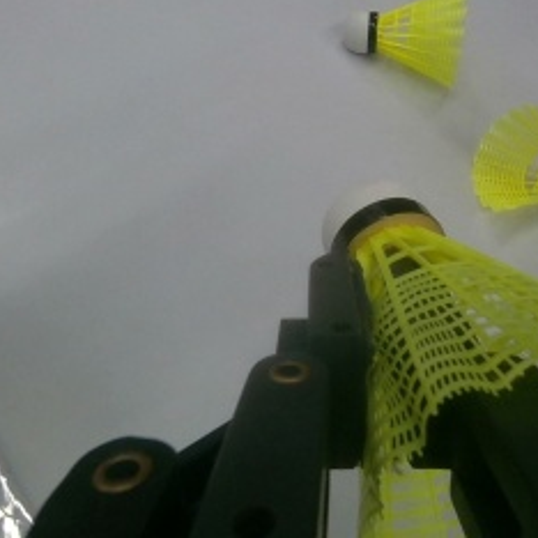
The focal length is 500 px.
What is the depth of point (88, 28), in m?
0.31
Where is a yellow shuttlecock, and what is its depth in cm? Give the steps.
Location: (412, 33)
Edge pixels: (350, 18), (461, 37)
Apparent size = √((461 - 350)² + (37 - 18)²) = 113 px
Physical size ≈ 7.5 cm
Depth = focal length × physical size / apparent size = 500 × 7.5 / 113 = 33.2 cm
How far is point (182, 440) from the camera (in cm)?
21.9
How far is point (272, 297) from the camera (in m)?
0.26
